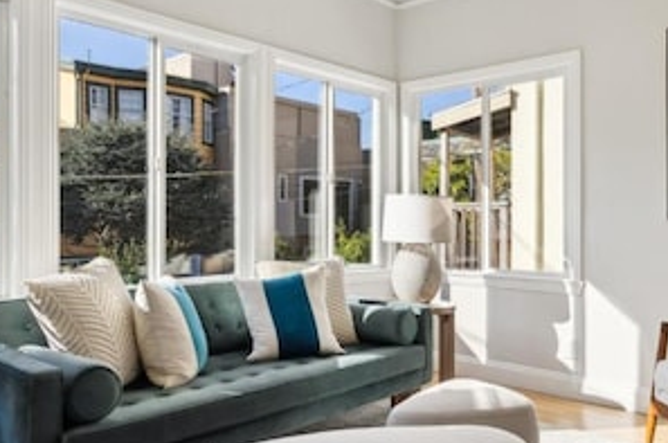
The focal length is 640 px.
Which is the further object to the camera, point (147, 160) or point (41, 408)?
point (147, 160)

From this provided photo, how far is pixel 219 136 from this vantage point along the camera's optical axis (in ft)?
12.6

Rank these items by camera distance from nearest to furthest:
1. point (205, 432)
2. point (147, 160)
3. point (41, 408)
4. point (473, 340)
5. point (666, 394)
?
1. point (41, 408)
2. point (205, 432)
3. point (666, 394)
4. point (147, 160)
5. point (473, 340)

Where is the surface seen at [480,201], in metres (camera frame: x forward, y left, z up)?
(4.52, -1.01, 0.14)

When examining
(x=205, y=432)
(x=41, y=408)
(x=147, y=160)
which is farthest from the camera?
(x=147, y=160)

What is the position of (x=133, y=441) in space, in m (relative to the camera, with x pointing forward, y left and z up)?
(2.18, 0.70, -0.76)

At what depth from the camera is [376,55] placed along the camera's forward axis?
4.77m

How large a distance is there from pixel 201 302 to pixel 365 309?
3.07 feet

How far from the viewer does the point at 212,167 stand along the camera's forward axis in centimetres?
379

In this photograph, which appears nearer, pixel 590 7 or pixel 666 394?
pixel 666 394

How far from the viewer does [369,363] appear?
315cm

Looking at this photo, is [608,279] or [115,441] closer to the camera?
[115,441]

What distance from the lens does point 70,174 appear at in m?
3.07

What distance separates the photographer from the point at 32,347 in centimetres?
238

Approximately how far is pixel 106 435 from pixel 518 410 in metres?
1.48

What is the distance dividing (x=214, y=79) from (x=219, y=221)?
0.85 m

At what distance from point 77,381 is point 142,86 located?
73.4 inches

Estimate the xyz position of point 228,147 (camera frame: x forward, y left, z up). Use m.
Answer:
(3.88, 0.66, 0.45)

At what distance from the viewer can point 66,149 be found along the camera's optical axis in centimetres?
304

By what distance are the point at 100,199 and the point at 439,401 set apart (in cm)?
193

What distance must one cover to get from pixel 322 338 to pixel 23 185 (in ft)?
5.24

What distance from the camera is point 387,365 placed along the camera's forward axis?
326 centimetres

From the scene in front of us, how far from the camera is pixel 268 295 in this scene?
3.25 metres
